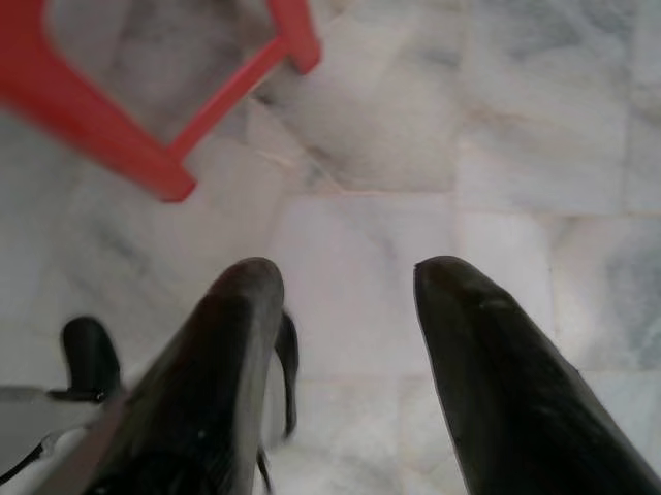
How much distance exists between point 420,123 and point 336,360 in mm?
403

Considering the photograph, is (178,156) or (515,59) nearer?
(178,156)

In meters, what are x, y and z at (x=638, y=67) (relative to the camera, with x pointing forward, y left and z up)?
(0.690, -0.518, 0.292)

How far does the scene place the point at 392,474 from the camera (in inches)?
26.33

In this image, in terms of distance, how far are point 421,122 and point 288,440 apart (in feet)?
1.817

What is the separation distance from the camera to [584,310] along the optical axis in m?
0.686

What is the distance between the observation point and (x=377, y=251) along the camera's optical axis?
66.4 centimetres

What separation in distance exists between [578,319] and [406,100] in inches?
18.15

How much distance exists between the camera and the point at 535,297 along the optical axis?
2.236ft

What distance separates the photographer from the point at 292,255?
0.658 m

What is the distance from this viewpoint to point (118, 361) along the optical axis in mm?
634

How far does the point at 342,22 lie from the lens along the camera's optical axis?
65.8 centimetres

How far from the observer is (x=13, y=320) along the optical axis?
638 mm

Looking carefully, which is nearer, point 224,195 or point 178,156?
point 178,156

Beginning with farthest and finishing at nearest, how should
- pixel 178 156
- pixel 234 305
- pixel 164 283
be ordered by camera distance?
pixel 164 283, pixel 178 156, pixel 234 305

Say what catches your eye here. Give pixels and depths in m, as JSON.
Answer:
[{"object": "stool", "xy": [114, 134], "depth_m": 0.404}]

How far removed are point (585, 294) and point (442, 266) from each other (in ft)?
2.361

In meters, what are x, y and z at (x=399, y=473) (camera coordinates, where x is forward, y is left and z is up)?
(0.669, -0.113, -0.376)
